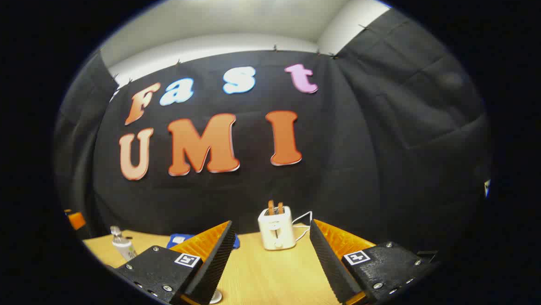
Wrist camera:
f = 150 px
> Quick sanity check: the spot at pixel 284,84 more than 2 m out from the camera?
No.
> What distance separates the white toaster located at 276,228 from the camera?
0.420 m.
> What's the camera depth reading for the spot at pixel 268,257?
0.387 m.
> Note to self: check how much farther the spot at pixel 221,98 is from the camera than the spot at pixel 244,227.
0.110 m.
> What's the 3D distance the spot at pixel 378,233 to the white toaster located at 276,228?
0.504 m.
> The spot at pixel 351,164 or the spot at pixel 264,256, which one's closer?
The spot at pixel 264,256.
